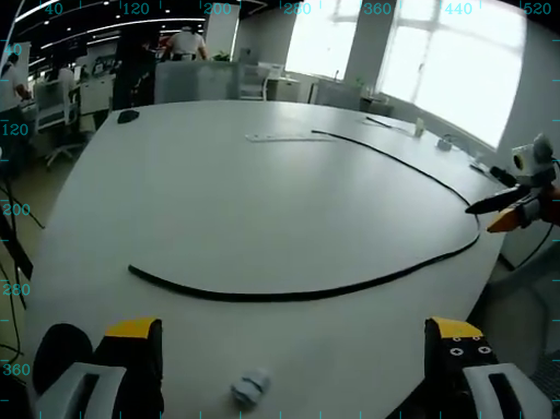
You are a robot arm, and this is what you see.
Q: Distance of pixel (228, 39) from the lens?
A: 485.4 centimeters.
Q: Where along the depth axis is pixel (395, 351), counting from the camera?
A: 18.0 centimeters.
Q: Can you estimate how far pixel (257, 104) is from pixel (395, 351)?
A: 110.8 centimeters.
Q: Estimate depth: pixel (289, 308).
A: 21.7 centimeters.
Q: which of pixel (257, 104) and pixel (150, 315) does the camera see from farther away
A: Pixel (257, 104).
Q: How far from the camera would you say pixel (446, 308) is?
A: 22.6 centimeters.
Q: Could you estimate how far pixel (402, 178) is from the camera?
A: 56.4 centimeters.
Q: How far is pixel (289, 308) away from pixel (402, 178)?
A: 51.0 centimeters.
